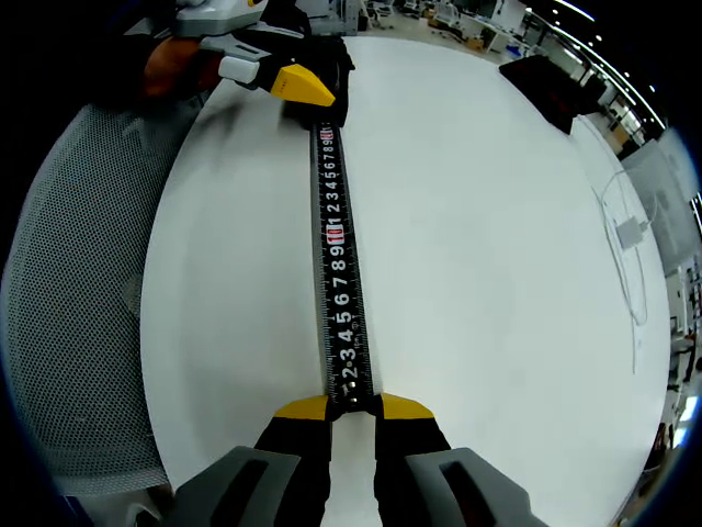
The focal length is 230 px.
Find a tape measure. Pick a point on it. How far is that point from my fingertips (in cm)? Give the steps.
Where the fingertips would meet: pixel (359, 386), depth ~ 12.5 cm
Tape measure: pixel (337, 273), depth ~ 12.4 cm
Forward = object depth - fingertip depth = 12.4 - 12.5 = -0.1 cm
Right of the fingertips ~ -1.2 cm
Down from the fingertips ~ -6.5 cm
Straight-line distance = sqrt(forward**2 + right**2 + down**2) = sqrt((-0.1)**2 + (-1.2)**2 + (-6.5)**2) = 6.6 cm
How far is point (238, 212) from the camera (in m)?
0.155
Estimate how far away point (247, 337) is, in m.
0.133
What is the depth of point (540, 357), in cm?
13.3
